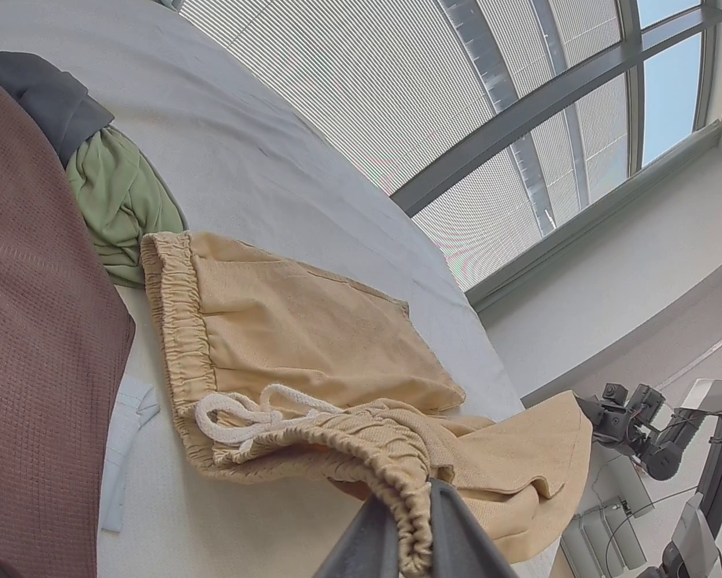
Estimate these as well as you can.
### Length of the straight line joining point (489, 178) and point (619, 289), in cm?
121

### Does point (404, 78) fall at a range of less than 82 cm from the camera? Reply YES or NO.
NO

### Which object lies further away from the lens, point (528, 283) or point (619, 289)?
point (528, 283)

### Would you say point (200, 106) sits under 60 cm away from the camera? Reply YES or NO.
YES

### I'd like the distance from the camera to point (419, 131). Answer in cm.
134

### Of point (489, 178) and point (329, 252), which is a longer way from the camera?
point (489, 178)

